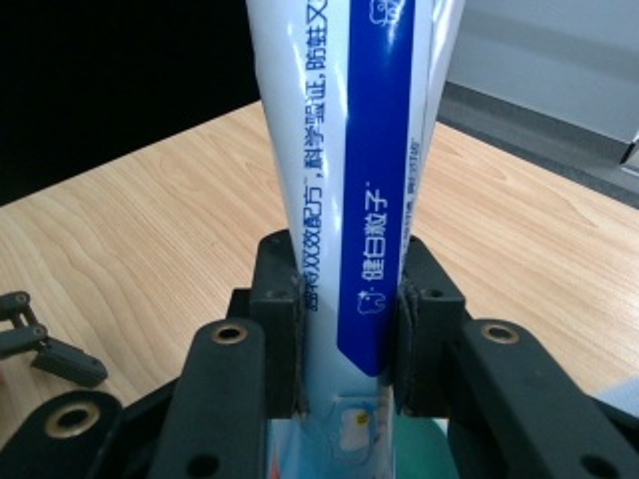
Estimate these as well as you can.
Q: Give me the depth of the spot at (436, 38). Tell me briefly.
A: The camera is 69 mm from the spot at (436, 38).
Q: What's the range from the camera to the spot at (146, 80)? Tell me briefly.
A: About 696 mm from the camera.
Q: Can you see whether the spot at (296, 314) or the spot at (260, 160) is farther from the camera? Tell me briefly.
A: The farther one is the spot at (260, 160).
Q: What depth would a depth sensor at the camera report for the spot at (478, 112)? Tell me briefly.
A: That's 1624 mm.
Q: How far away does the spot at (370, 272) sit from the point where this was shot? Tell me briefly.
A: The depth is 78 mm.
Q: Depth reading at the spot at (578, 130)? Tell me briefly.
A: It's about 1423 mm away.
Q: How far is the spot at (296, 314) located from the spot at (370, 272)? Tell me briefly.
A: About 15 mm, straight-line.
